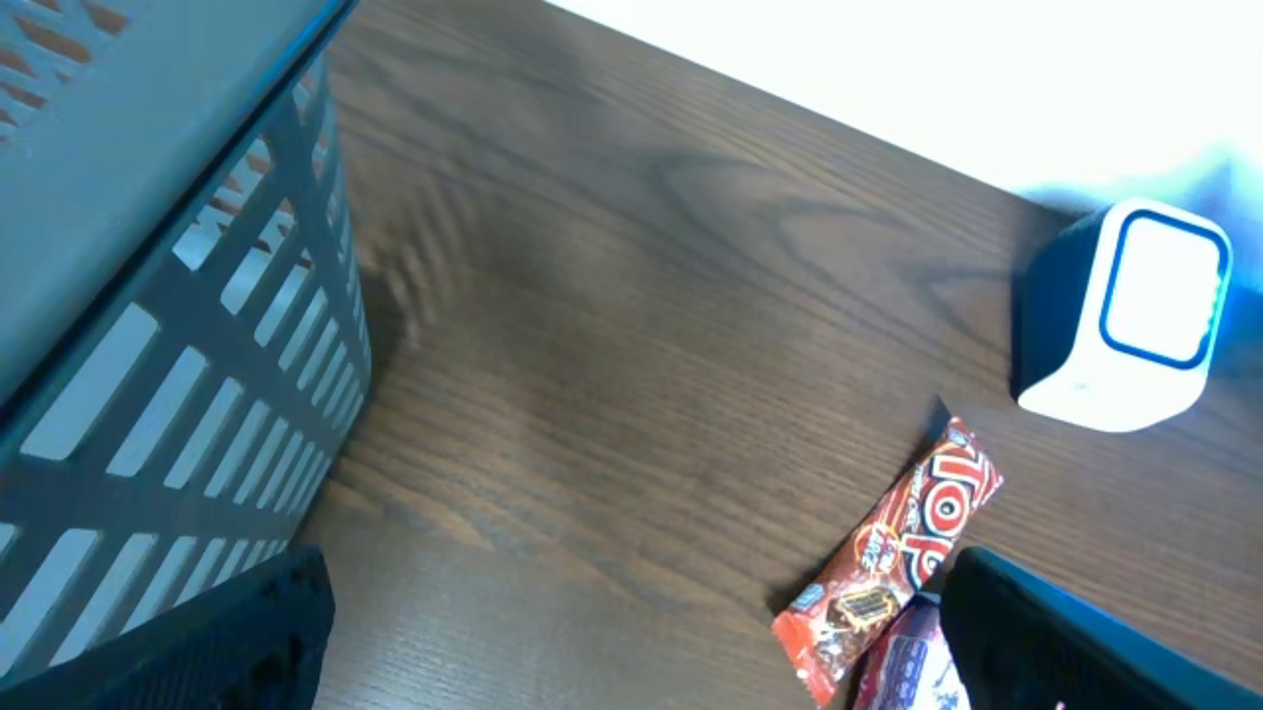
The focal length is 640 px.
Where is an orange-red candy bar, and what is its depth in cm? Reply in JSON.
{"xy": [892, 553], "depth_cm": 34.5}
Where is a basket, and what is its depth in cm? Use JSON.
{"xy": [186, 354], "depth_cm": 14.2}
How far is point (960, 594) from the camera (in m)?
0.09
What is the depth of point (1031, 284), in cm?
43.9
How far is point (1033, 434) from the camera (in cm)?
41.7
